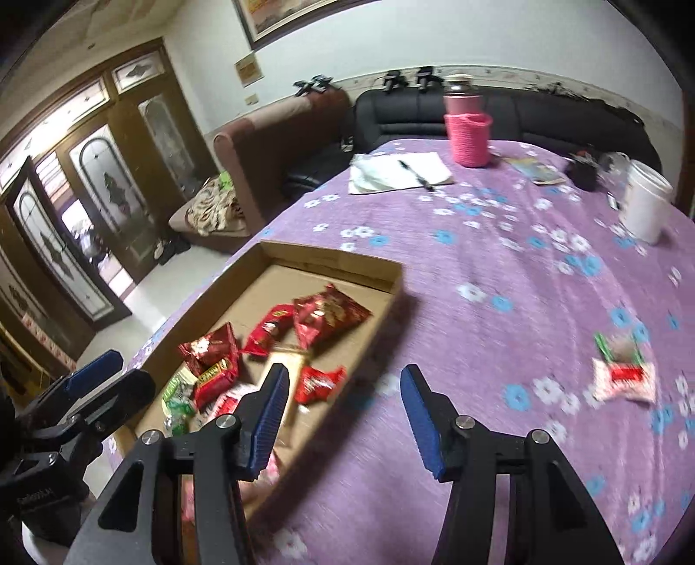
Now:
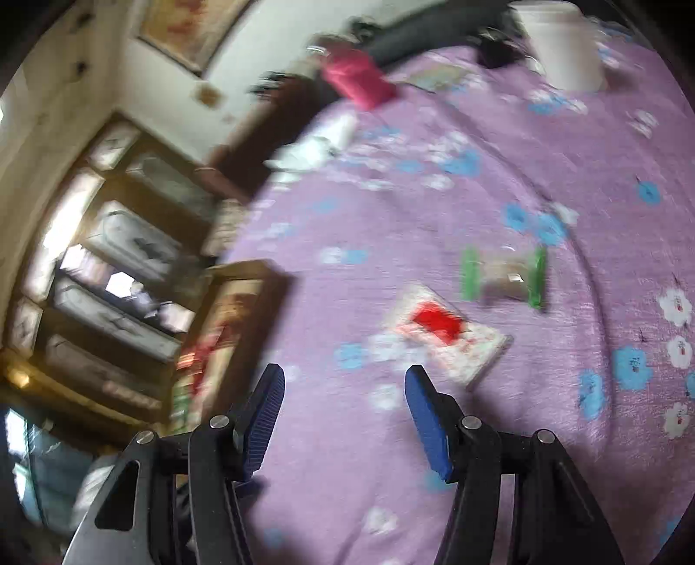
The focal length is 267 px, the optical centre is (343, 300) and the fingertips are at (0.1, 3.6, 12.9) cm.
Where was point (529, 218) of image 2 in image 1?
[630, 322]
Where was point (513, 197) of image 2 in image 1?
[621, 303]
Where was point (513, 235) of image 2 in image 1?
[618, 329]
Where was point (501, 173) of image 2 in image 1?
[614, 284]
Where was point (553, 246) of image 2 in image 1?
[644, 343]
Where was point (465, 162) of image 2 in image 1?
[582, 260]
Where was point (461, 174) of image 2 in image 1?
[578, 269]
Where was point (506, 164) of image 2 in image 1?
[614, 278]
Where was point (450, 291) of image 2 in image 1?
[590, 357]
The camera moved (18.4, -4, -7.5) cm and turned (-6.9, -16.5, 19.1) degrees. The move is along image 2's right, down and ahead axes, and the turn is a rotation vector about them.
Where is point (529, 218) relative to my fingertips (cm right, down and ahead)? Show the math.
In image 1: (630, 322)
Lens distortion: too large to triangulate
Depth by eye ~ 12.8 cm
Right of the camera ~ 11.3 cm
Down from the camera ~ -4.9 cm
From the fingertips = (right, down, depth) - fingertips = (11.3, -4.9, 12.8) - (0.1, 3.6, 12.9) = (11.2, -8.5, -0.1) cm
Would closing now pinch that exact spot? no
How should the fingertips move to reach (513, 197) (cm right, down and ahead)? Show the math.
In image 1: (621, 303)
Lens distortion: too large to triangulate
Depth by eye ~ 14.0 cm
Right of the camera ~ 11.1 cm
Down from the camera ~ -6.8 cm
From the fingertips = (right, down, depth) - fingertips = (11.1, -6.8, 14.0) - (0.1, 3.6, 12.9) = (11.0, -10.4, 1.1) cm
Would closing now pinch that exact spot? no
